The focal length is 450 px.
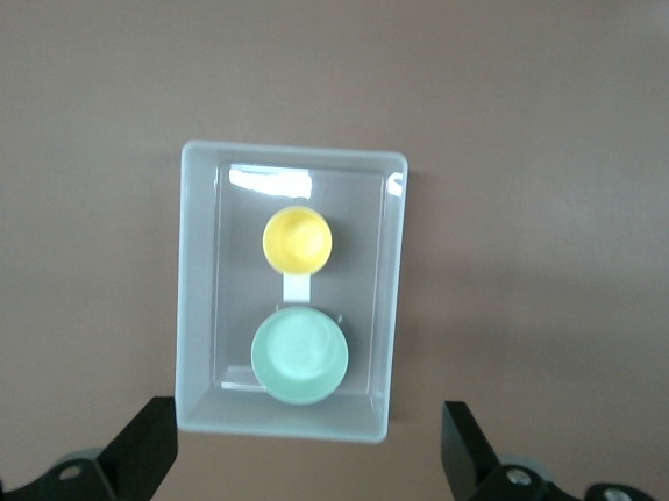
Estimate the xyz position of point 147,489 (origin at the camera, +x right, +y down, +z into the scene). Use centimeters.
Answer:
(-5.4, 6.9, 12.8)

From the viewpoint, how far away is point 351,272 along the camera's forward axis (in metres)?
0.593

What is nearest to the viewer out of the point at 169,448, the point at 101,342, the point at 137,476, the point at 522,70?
the point at 137,476

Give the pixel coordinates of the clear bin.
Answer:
(197,321)

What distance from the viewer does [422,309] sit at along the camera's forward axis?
595mm

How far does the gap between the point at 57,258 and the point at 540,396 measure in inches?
26.45

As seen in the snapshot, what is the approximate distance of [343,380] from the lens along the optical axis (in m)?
0.606

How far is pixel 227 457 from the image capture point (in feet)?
2.020

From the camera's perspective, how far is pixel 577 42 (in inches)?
22.22

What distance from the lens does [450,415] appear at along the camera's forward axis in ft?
0.459

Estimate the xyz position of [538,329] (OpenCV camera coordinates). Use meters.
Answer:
(0.271, 0.105, 0.593)

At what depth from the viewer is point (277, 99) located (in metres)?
0.576

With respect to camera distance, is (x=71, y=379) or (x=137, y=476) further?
(x=71, y=379)

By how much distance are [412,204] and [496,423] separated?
12.59 inches

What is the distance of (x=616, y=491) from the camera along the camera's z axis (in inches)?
3.78

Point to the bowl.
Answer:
(299, 355)

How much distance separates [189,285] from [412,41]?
40.6 centimetres

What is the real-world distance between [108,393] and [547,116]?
68.6cm

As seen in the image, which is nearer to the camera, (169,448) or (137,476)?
(137,476)
